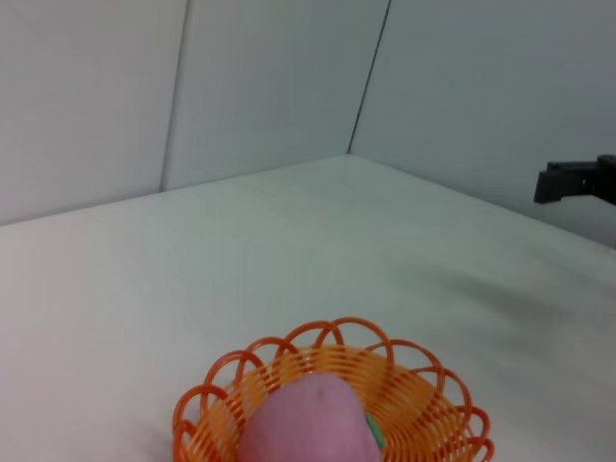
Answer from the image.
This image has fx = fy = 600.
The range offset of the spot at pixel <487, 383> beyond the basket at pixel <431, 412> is 81 millimetres.
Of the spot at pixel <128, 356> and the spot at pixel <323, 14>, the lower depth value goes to the spot at pixel <128, 356>.
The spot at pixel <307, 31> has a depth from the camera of 656 millimetres.
